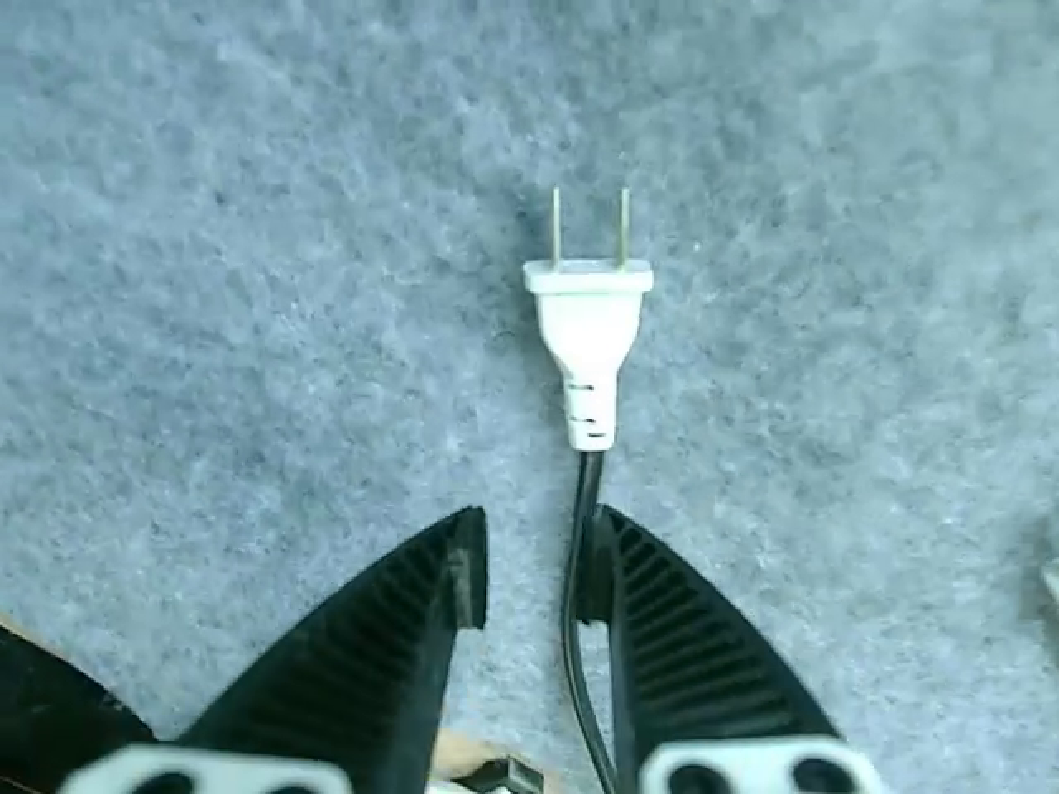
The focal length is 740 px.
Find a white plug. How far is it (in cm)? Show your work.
Pixel: (589, 298)
Endpoints: (541, 330), (641, 302)
Span in the image = sqrt((641 - 541)^2 + (330 - 302)^2) = 104 px
Actual span ≈ 2.0 cm
Depth = focal length * actual span / span in the image = 740 * 2.0 / 104 = 14.2 cm
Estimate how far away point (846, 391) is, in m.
0.158
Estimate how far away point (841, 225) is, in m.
0.143
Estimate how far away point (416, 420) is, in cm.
16.2
